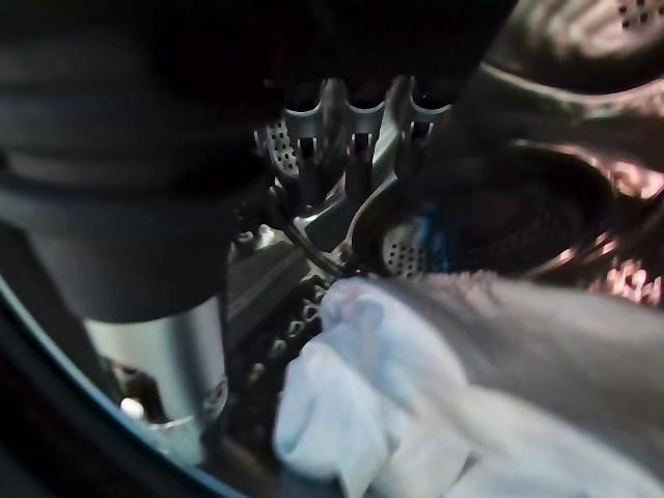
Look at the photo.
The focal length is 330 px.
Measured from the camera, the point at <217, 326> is 7.7 centimeters away.
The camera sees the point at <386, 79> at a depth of 7.4 centimeters.
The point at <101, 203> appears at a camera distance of 5.0 centimeters.
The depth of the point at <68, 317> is 12.9 centimeters.
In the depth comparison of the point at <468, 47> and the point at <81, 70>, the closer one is the point at <81, 70>.
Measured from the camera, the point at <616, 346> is 13.8 centimeters away.
